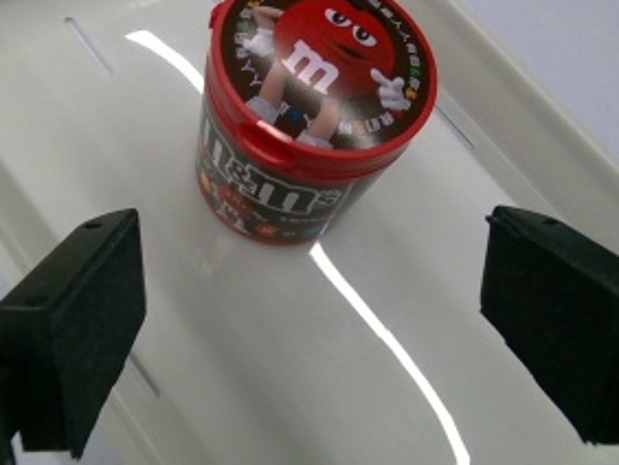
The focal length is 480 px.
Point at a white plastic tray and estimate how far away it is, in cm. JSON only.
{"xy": [321, 356], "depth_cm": 17.8}
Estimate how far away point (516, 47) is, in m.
0.27
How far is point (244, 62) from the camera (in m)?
0.12
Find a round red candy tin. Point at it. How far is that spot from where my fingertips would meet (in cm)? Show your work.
Where the fingertips would meet: at (311, 229), depth ≈ 11.2 cm
Round red candy tin: at (321, 91), depth ≈ 12.2 cm
Forward = object depth - fingertip depth = 12.2 - 11.2 = 1.0 cm
Right of the fingertips ≈ 0.3 cm
Down from the fingertips ≈ -3.5 cm
Distance = √(forward² + right² + down²) = √(1.0² + 0.3² + (-3.5)²) = 3.7 cm
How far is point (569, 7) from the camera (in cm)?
29.0
